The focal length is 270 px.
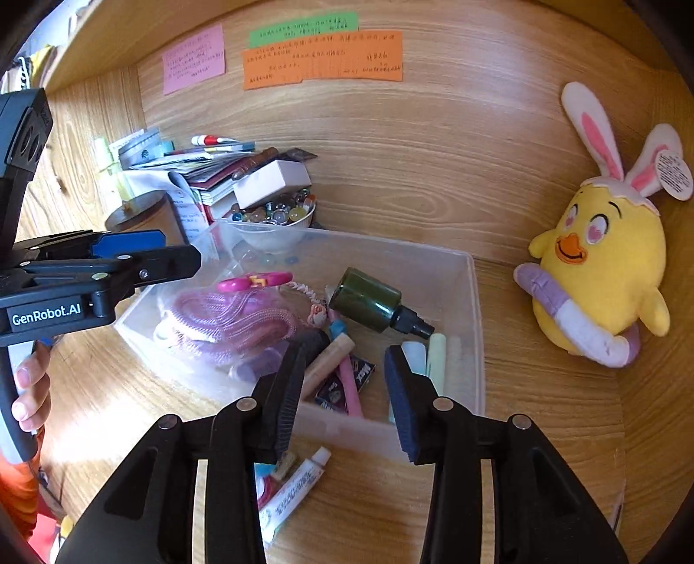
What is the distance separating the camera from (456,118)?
0.744 feet

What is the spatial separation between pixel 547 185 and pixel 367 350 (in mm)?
279

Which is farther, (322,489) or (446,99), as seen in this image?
(446,99)

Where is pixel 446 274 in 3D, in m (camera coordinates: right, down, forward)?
(0.093, -0.013, 0.226)

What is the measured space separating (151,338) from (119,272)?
13.3 centimetres

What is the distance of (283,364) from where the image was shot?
0.101 m

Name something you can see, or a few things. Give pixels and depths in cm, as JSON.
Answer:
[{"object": "beige cylindrical tube", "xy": [328, 360], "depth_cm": 19.1}, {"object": "wood-grain desk", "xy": [541, 416], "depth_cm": 16.5}, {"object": "dark green spray bottle", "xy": [369, 301], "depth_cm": 21.7}, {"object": "small white squeeze tube", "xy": [290, 485], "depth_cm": 13.8}]

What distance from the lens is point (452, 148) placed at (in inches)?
9.92

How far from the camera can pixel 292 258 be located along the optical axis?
27.7 cm

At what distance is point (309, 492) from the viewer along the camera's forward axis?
14.4 cm

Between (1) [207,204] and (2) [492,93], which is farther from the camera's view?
(1) [207,204]

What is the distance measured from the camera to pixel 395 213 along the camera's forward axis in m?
0.331

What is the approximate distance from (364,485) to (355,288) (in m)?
0.152

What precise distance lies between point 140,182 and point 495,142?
43.0 centimetres

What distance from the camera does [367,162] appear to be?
0.986 ft

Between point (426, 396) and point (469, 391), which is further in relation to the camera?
point (469, 391)

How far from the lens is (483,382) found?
0.413 ft

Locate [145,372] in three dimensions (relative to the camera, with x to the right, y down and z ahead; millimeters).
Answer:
(-199, 85, 210)
